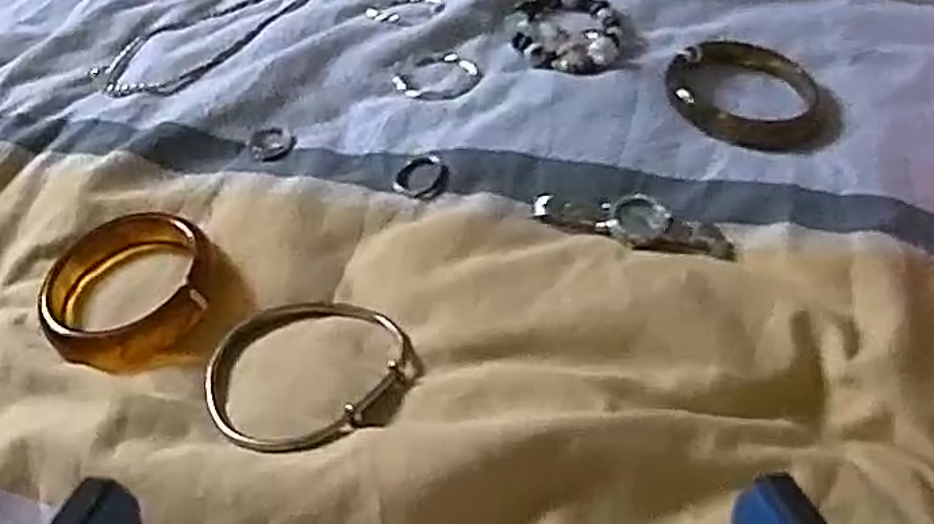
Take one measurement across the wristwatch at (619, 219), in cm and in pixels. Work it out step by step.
Physical size: about 7.1 cm
Edges: (532, 211), (715, 229)
Size in pixels = sqrt((715 - 532)^2 + (229 - 211)^2) = 184 px
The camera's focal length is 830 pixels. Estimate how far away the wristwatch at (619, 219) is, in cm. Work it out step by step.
Depth = focal length * physical size / size in pixels = 830 * 7.1 / 184 = 32.0 cm
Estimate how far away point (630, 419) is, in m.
0.235
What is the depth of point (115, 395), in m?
0.264
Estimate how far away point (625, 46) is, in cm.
39.7
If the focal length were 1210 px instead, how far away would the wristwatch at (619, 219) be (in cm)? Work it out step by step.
Depth = focal length * physical size / size in pixels = 1210 * 7.1 / 184 = 46.7 cm
